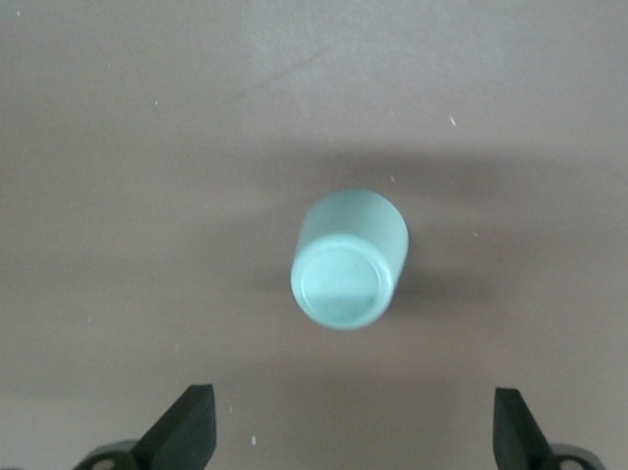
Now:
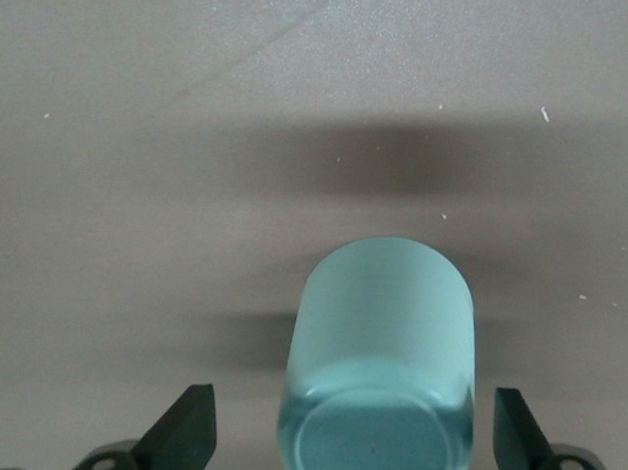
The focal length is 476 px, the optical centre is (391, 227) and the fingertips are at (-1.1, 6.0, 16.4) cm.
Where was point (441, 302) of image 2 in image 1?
[384, 222]
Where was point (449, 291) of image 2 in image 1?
[392, 219]
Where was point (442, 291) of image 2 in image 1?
[386, 218]
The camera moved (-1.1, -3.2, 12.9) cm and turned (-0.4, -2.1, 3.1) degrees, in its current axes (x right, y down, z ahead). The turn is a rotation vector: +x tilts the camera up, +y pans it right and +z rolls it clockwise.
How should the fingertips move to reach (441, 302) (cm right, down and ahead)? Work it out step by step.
Match in image 1: (384, 222)
Lens distortion: small
With the camera's turn undone = (384, 222) rotated by (0.4, 2.1, -3.1) degrees = (401, 219)
Shift in y = 219 − 302 = -83 px
Pixels from centre = 219 − 227 = -8 px
Depth = (focal length × move down − pixels from centre × move ahead) / shift = (476 × (-3.2) − (-8) × 12.9) / (-83) = (-1523.2 − (-103.2)) / (-83) = -1420 / (-83) = 17.1 cm
Right of the camera = (x − centre x) × depth / focal length = (441 − 391) × 17.1 / 476 = 1.8 cm
Down from the camera = (y − centre y) × depth / focal length = (302 − 227) × 17.1 / 476 = 2.7 cm
Offset = (right, down, depth) − fingertips = (1.8, 2.7, 17.1) − (-1.1, 6.0, 16.4) = (2.9, -3.3, 0.7) cm
Would the fingertips close on that exact spot? no
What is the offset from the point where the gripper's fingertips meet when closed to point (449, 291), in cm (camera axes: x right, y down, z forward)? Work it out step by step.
Match in image 1: (392, 219)
Lens distortion: small
With the camera's turn undone = (392, 219) rotated by (0.4, 2.1, -3.1) degrees = (409, 215)
Shift in y = 215 − 291 = -76 px
Pixels from centre = 215 − 227 = -12 px
Depth = (focal length × move down − pixels from centre × move ahead) / shift = (476 × (-3.2) − (-12) × 12.9) / (-76) = (-1523.2 − (-154.8)) / (-76) = -1368.4 / (-76) = 18.0 cm
Right of the camera = (x − centre x) × depth / focal length = (449 − 391) × 18.0 / 476 = 2.2 cm
Down from the camera = (y − centre y) × depth / focal length = (291 − 227) × 18.0 / 476 = 2.4 cm
Offset = (right, down, depth) − fingertips = (2.2, 2.4, 18.0) − (-1.1, 6.0, 16.4) = (3.3, -3.6, 1.6) cm
Would the fingertips close on that exact spot? no
